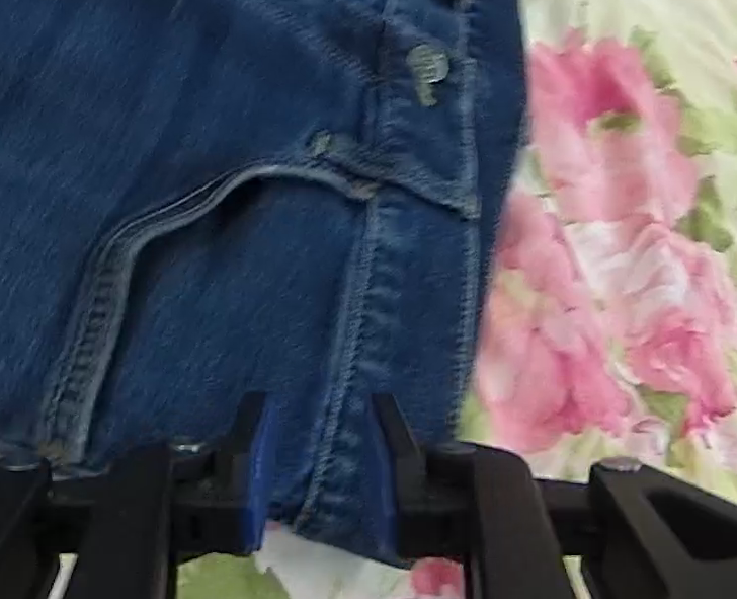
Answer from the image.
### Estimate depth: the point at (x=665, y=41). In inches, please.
approx. 16.5in

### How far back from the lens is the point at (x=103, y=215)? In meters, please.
approx. 0.216m

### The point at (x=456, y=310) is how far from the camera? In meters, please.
approx. 0.244m

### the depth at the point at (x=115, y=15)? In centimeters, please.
approx. 24.3cm

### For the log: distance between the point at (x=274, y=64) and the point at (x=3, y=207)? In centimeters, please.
approx. 11.2cm

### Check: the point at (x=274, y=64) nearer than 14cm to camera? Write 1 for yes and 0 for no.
0

